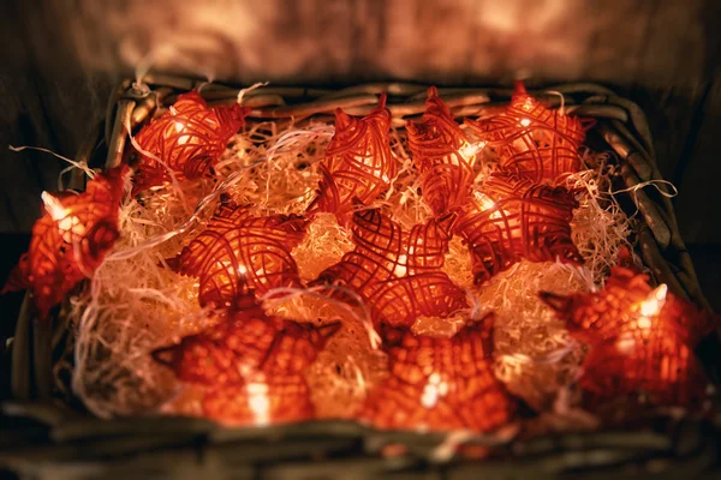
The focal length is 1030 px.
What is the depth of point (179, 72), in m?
0.475
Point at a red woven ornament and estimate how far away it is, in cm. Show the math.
Pixel: (251, 365)
Endpoints: (153, 355), (309, 365)
Apparent size = √((309 - 153)² + (365 - 355)²) = 156 px
Real size ≈ 5.5 cm
Distance = focal length × real size / apparent size = 1030 × 5.5 / 156 = 36.3 cm
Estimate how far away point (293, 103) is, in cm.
47.0
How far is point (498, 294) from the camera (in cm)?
42.9
